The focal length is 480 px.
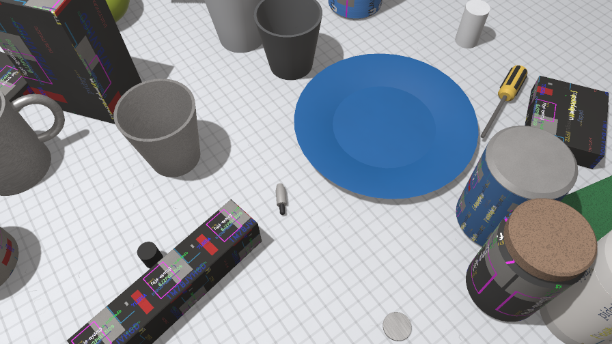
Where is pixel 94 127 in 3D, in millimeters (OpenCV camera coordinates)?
(-246, -52, 561)

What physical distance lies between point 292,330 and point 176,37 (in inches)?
16.23

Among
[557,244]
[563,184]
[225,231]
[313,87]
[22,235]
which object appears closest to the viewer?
[557,244]

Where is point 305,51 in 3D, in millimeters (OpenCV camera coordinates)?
(0, -138, 553)

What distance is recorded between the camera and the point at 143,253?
1.479 feet

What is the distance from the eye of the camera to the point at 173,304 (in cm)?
41.4

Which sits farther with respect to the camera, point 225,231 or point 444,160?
point 444,160

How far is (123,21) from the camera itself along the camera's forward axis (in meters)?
0.657

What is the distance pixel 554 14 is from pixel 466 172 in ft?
0.971

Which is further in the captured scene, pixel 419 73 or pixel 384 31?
pixel 384 31

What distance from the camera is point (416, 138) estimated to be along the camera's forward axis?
1.773ft

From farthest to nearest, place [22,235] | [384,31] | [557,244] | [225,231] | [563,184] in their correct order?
[384,31] > [22,235] > [225,231] > [563,184] > [557,244]

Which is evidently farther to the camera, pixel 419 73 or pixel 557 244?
pixel 419 73

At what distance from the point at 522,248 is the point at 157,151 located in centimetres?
33.0

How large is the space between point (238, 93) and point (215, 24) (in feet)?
0.300

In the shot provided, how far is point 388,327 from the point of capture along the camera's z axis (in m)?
0.433

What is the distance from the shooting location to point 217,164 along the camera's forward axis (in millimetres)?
531

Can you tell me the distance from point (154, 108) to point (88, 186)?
0.366 ft

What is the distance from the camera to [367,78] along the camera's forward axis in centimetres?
58.3

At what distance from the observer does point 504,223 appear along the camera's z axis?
377mm

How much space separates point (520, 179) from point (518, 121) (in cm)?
19.4

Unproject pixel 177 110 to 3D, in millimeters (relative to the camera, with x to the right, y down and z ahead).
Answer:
(-137, -65, 516)

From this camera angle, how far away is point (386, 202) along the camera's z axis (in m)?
0.502
